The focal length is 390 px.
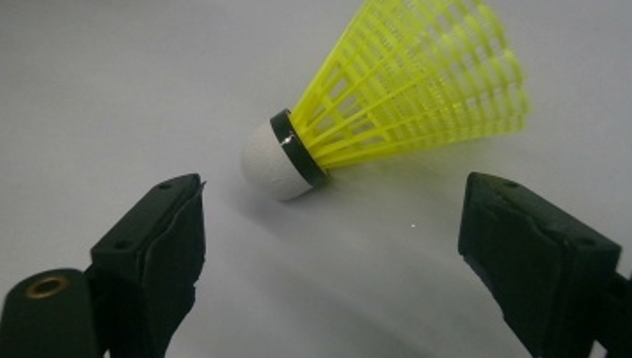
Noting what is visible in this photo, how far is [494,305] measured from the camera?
0.375 feet

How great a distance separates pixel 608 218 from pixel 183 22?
18.7 cm

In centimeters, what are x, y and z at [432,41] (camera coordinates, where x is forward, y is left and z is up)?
(9.5, -2.8, 3.4)

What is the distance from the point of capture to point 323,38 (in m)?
0.168

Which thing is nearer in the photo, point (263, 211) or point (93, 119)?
point (263, 211)

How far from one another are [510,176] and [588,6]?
0.292ft

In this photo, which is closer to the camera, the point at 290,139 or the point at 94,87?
the point at 290,139

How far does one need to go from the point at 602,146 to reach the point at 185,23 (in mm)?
178

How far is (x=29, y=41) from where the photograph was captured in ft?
0.616

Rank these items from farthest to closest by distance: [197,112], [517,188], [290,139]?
[197,112] > [290,139] > [517,188]

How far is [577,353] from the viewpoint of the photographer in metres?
0.068

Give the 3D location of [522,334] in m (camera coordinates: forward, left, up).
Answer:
(0.075, -0.039, -0.029)

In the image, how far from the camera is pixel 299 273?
12.4cm

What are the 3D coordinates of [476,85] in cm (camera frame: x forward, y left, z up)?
(9.7, -4.0, 2.3)

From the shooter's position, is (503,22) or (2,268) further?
(503,22)

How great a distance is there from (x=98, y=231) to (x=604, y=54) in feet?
0.657

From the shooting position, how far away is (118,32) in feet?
0.602

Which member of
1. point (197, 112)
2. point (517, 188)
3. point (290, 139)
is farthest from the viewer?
point (197, 112)

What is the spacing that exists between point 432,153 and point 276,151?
5.7 cm

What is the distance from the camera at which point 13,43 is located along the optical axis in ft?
0.618

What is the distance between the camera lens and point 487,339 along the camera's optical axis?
0.363ft

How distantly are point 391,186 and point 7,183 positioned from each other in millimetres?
152

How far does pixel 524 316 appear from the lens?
0.074m
